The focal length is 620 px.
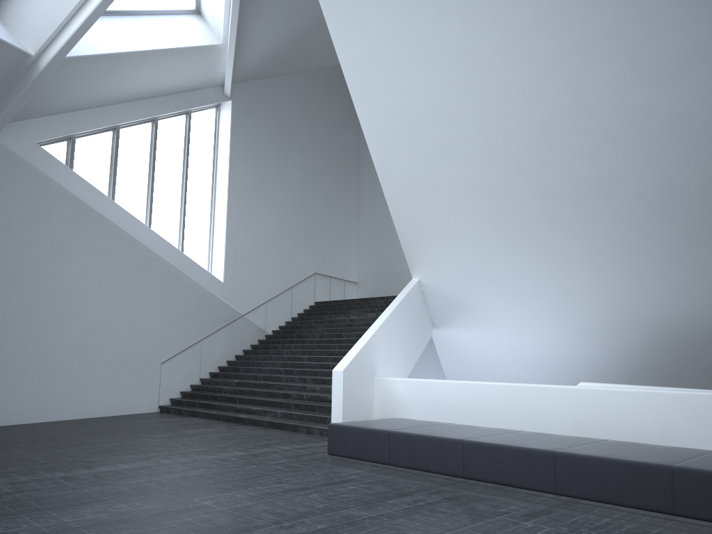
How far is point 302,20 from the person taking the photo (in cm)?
1886

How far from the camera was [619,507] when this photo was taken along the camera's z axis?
5.92m

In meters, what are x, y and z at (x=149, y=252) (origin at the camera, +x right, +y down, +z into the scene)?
(-5.48, -0.38, 16.32)

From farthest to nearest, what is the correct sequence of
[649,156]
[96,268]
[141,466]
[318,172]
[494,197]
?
1. [318,172]
2. [96,268]
3. [494,197]
4. [649,156]
5. [141,466]

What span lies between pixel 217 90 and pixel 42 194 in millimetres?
7175

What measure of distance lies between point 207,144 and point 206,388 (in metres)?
7.69

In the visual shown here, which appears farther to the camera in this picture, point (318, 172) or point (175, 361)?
point (318, 172)

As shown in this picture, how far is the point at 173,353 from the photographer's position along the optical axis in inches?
665

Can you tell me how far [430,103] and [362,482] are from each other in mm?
7438

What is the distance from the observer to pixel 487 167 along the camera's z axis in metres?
12.3

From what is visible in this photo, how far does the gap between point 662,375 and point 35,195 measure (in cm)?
1442

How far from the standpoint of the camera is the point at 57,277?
45.7 feet

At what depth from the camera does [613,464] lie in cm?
600

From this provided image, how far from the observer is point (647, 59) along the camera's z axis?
28.5ft

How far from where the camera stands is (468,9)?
990 cm

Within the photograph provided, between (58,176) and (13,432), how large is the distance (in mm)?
5775

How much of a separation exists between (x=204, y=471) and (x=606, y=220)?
322 inches

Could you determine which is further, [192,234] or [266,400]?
[192,234]

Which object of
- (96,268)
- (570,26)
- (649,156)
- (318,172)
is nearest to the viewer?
(570,26)

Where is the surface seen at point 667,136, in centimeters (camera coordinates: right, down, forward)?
(473, -198, 937)

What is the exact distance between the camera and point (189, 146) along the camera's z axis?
18.6 m

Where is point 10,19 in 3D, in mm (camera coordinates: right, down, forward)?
(-6312, -4519, 11274)

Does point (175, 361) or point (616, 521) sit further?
point (175, 361)
